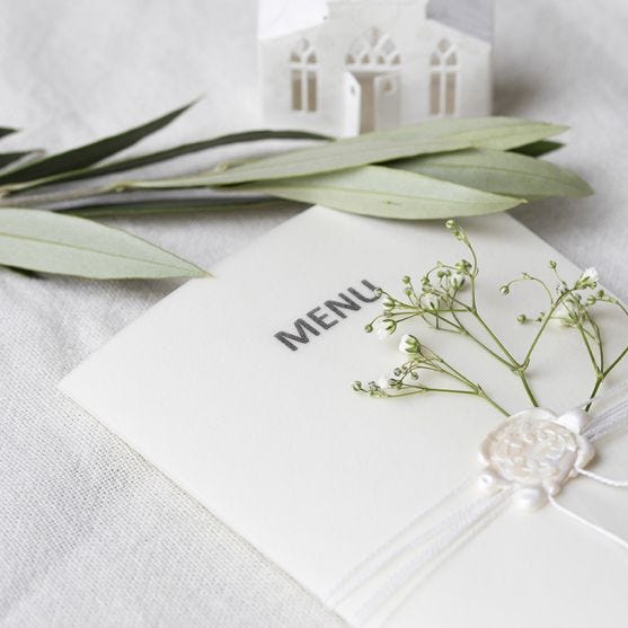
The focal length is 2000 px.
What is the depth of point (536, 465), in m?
0.535
